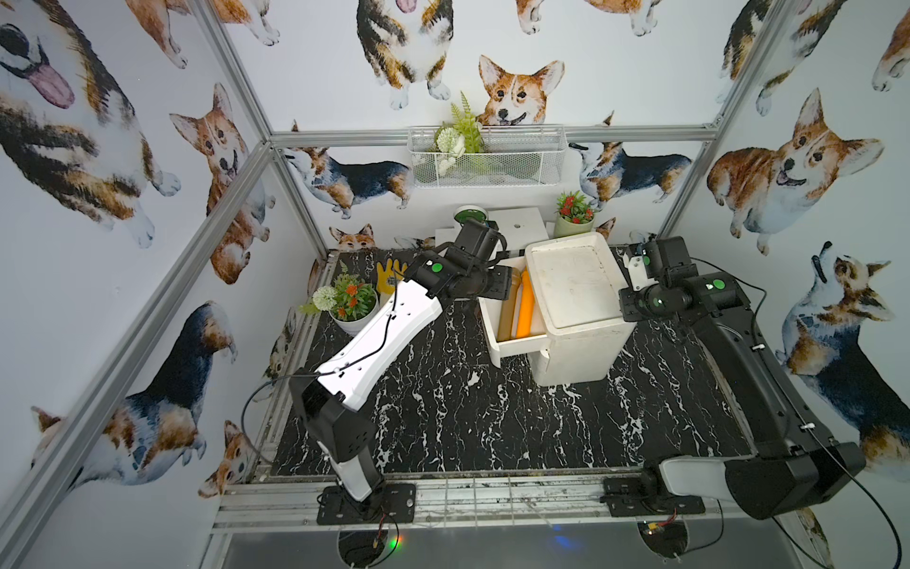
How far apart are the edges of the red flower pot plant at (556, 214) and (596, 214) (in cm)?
10.7
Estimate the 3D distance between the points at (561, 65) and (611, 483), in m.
0.960
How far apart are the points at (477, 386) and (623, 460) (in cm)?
37.9
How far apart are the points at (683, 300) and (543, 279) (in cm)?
36.8
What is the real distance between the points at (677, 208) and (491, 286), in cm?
80.7
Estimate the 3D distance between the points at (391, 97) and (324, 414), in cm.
76.7
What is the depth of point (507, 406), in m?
0.889
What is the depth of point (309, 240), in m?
1.173
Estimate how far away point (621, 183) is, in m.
1.092
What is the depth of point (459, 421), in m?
0.866
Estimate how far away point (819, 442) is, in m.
0.396
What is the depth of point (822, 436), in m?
0.399
